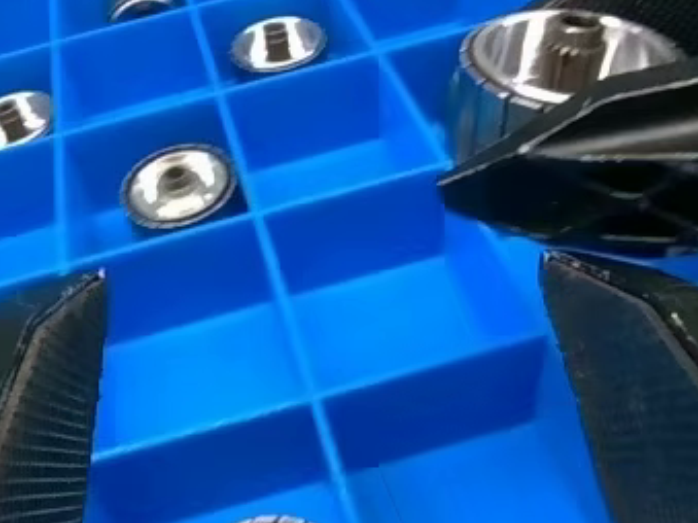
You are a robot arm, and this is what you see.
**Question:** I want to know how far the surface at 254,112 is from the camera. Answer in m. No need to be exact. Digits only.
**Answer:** 0.26

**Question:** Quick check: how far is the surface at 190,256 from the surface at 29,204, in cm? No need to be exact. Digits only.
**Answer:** 8

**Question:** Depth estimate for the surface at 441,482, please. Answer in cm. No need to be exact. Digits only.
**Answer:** 20

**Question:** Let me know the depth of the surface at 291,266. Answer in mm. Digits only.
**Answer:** 232

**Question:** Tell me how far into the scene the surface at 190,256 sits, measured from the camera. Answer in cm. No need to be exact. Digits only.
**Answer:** 22

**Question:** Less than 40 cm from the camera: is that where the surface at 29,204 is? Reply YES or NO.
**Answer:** YES

